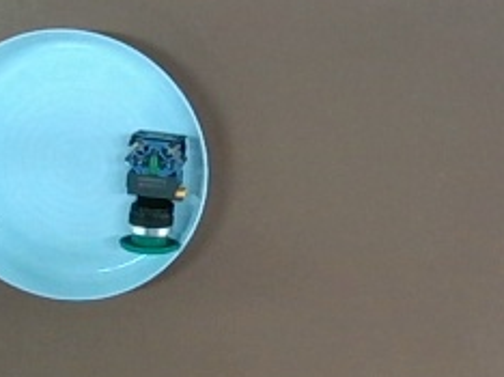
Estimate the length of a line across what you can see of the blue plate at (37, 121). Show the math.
Actual size ~ 18.2 cm
Edge pixels: (67, 31), (67, 298)
Apparent size = 298 - 31 = 267 px
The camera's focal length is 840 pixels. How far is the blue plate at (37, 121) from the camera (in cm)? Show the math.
Distance = focal length * actual size / apparent size = 840 * 18.2 / 267 = 57.3 cm
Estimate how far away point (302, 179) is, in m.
0.571
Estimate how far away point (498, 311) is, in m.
0.587
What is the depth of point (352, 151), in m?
0.567
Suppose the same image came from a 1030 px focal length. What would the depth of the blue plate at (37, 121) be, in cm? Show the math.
Distance = focal length * actual size / apparent size = 1030 * 18.2 / 267 = 70.2 cm
